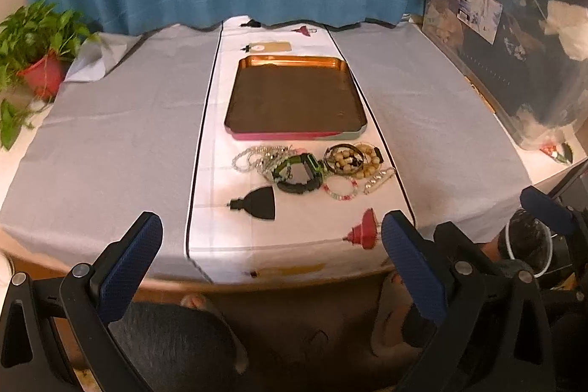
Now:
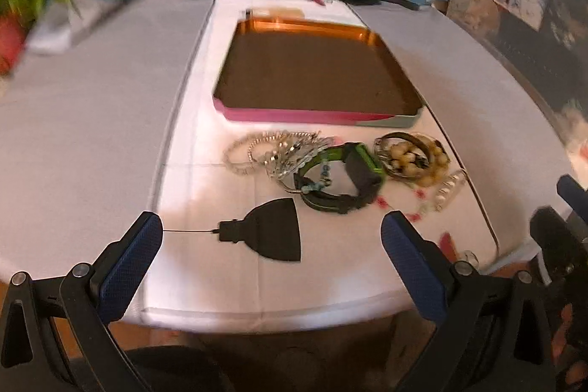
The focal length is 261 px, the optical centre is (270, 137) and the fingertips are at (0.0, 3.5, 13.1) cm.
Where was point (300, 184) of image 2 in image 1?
[274, 177]
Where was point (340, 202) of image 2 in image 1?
[297, 187]
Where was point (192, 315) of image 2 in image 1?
[215, 250]
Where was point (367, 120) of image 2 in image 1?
[323, 136]
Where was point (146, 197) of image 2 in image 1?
[187, 188]
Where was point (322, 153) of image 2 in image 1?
[287, 160]
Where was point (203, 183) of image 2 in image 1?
[220, 178]
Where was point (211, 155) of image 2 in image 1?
[224, 162]
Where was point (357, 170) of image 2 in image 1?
[308, 169]
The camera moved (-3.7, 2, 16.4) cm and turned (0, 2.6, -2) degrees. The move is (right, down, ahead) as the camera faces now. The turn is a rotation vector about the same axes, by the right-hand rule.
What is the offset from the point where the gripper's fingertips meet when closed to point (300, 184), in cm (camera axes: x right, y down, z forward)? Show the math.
In image 1: (274, 177)
Lens distortion: small
Corrected for the turn = (274, 177) rotated by (0, -2.6, 2) degrees = (261, 177)
Parallax in x = 261 − 300 = -39 px
Pixels from centre = 261 − 270 = -9 px
Depth = (focal length × move right − pixels from centre × move ahead) ÷ parallax = (261 × (-3.7) − (-9) × 16.4) ÷ (-39) = (-965.7 − (-147.6)) ÷ (-39) = -818.1 ÷ (-39) = 21.0 cm
Right of the camera = (x − centre x) × depth ÷ focal length = (300 − 270) × 21.0 ÷ 261 = 2.4 cm
Down from the camera = (y − centre y) × depth ÷ focal length = (184 − 137) × 21.0 ÷ 261 = 3.8 cm
From the fingertips = (right, down, depth) − fingertips = (2.4, 3.8, 21.0) − (0.0, 3.5, 13.1) = (2.4, 0.3, 7.9) cm
Would the fingertips close on that exact spot? no
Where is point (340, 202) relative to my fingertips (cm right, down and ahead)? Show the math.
In image 1: (297, 187)
Lens distortion: small
Corrected for the turn = (297, 187) rotated by (0, -2.6, 2) degrees = (283, 188)
Parallax in x = 283 − 340 = -57 px
Pixels from centre = 283 − 270 = 13 px
Depth = (focal length × move right − pixels from centre × move ahead) ÷ parallax = (261 × (-3.7) − 13 × 16.4) ÷ (-57) = (-965.7 − 213.2) ÷ (-57) = -1178.9 ÷ (-57) = 20.7 cm
Right of the camera ≈ 5.8 cm
Down from the camera ≈ 5.4 cm
From the fingertips = (right, down, depth) − fingertips = (5.8, 5.4, 20.7) − (0.0, 3.5, 13.1) = (5.8, 1.9, 7.6) cm
Would the fingertips close on that exact spot? no
